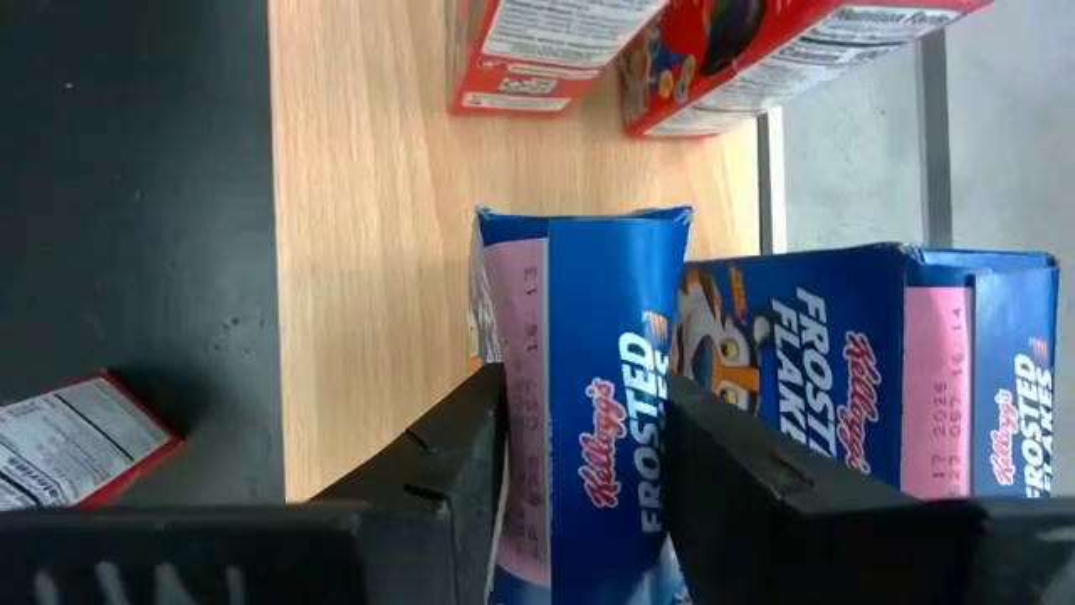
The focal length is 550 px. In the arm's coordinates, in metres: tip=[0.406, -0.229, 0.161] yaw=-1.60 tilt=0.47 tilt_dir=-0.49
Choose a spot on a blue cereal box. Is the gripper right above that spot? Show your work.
Blue cereal box: at (592, 336)
Where the gripper would land: (587, 393)
Gap right in the image ≈ -0.006 m
Gap up in the image ≈ 0.012 m
Image right, in the arm's axes = (cos(yaw), sin(yaw)) = (cos(-1.60), sin(-1.60)) = (-0.029, -1.000)
Image up, in the arm's axes = (-sin(yaw), cos(yaw)) = (1.000, -0.029)
Move = gap right × image right + gap up × image up = -0.006 × (-0.029, -1.000) + 0.012 × (1.000, -0.029) = (0.012, 0.006) m
New position = tip + move = (0.406, -0.229) + (0.012, 0.006) = (0.418, -0.223) m
Distance to move = √(0.012² + 0.006²) = 0.013 m
Lined up (within 0.02 m)? 0.013 < 0.02, so yes
